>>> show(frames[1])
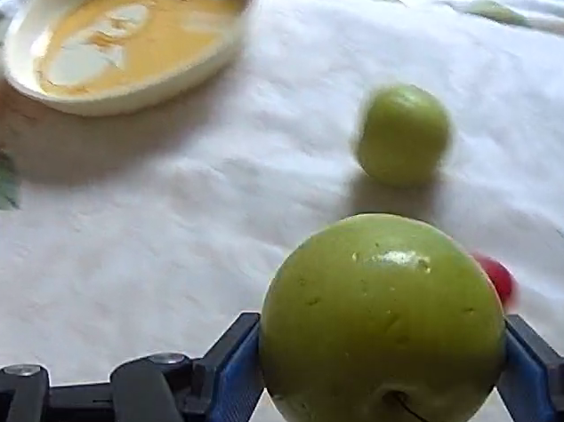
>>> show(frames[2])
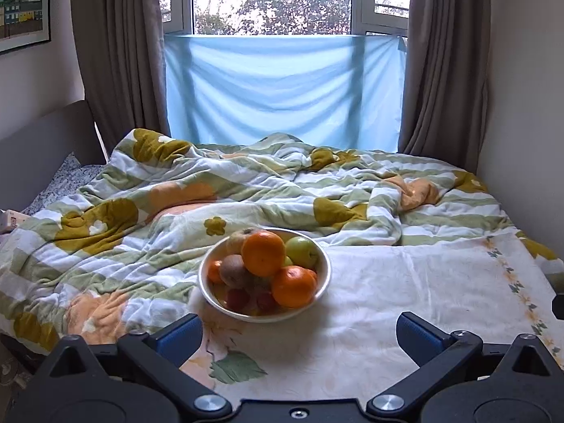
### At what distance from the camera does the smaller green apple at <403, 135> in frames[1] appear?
Around 32.5 cm.

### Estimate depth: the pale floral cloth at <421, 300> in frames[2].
Roughly 42.8 cm from the viewpoint.

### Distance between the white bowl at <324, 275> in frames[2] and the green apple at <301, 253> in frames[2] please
Estimated: 4.7 cm.

